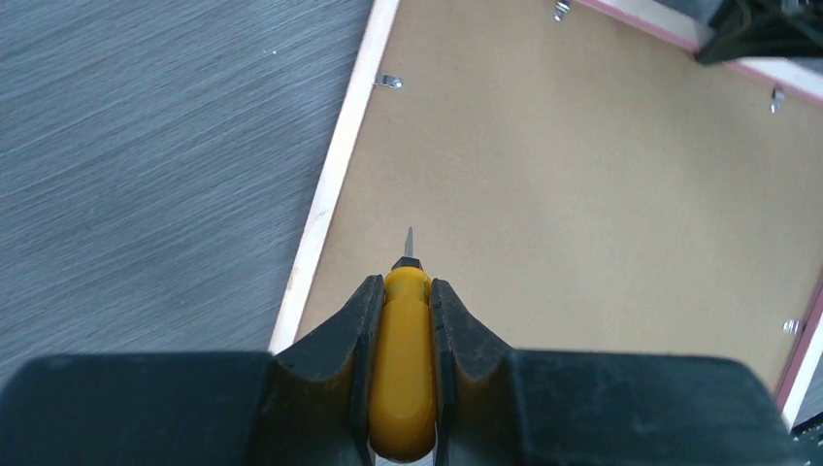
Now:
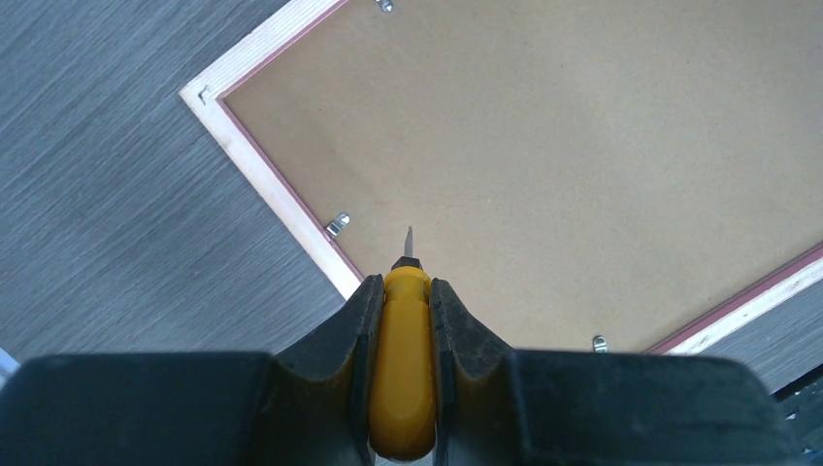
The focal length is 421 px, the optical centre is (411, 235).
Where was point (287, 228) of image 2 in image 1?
[279, 277]
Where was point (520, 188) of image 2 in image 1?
[487, 280]
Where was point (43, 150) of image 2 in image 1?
[70, 164]
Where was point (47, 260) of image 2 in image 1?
[36, 264]
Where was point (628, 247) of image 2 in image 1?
[567, 344]
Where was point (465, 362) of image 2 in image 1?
on the gripper
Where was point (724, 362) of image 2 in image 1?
on the gripper
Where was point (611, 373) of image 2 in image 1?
on the gripper
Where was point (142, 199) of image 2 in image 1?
[150, 225]
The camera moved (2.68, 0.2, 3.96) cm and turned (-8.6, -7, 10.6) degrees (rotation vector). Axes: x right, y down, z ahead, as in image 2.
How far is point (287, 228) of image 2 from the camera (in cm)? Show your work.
Same point in image 1: (279, 277)
Lens distortion: small
Corrected for the turn = (279, 277) rotated by (8.6, 7, -10.6) degrees = (338, 232)
Parallax in x = 338 - 287 = 51 px
Pixels from centre = 338 - 411 = -73 px
Depth = (focal length * move right - pixels from centre * move ahead) / parallax = (421 * 2.68 - (-73) * 3.96) / 51 = (1128.28 - (-289.08)) / 51 = 1417.36 / 51 = 27.8 cm
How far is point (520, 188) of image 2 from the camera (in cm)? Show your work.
Same point in image 1: (487, 280)
Lens distortion: small
Corrected for the turn = (487, 280) rotated by (8.6, 7, -10.6) degrees = (543, 197)
Parallax in x = 543 - 520 = 23 px
Pixels from centre = 543 - 411 = 132 px
Depth = (focal length * move right - pixels from centre * move ahead) / parallax = (421 * 2.68 - 132 * 3.96) / 23 = (1128.28 - 522.72) / 23 = 605.56 / 23 = 26.3 cm
